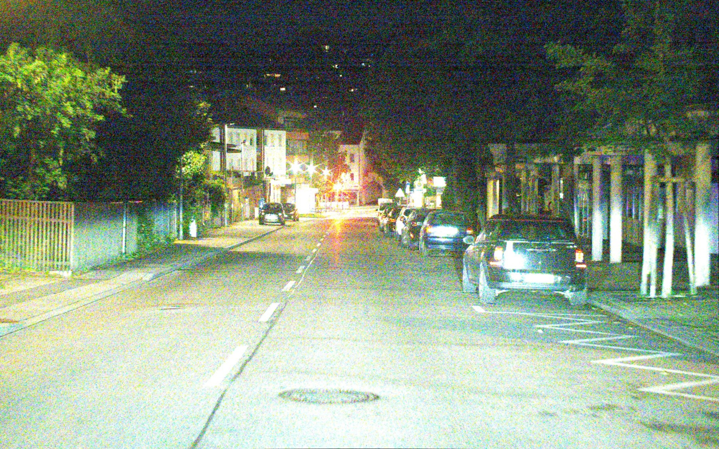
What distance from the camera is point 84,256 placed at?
85.9ft

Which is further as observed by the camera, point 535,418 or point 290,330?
point 290,330

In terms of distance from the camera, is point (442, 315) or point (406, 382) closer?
point (406, 382)

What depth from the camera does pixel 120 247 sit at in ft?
98.8

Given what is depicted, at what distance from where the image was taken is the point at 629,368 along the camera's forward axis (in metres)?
12.5

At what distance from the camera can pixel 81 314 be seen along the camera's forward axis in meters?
18.5

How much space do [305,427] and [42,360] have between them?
5107 mm

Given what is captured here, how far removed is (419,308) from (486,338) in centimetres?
431

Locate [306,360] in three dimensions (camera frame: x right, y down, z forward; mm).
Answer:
(-498, 1364, 12558)

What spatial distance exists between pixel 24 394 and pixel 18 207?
15956 mm

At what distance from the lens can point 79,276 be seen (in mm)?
26129

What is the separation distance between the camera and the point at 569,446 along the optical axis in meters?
8.18

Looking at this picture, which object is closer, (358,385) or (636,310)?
(358,385)

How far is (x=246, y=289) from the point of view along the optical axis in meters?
23.8

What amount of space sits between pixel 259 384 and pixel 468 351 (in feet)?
11.5

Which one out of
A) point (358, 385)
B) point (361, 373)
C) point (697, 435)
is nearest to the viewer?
point (697, 435)

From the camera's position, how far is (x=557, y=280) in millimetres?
19873

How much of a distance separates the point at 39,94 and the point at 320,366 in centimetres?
1963

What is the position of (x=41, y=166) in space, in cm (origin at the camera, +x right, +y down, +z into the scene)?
(-728, -123, 2958)

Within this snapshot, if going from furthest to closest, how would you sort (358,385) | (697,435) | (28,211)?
(28,211), (358,385), (697,435)

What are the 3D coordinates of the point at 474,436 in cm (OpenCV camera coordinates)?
(78, 143, 852)

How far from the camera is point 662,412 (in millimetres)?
9713

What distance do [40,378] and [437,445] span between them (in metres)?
4.67
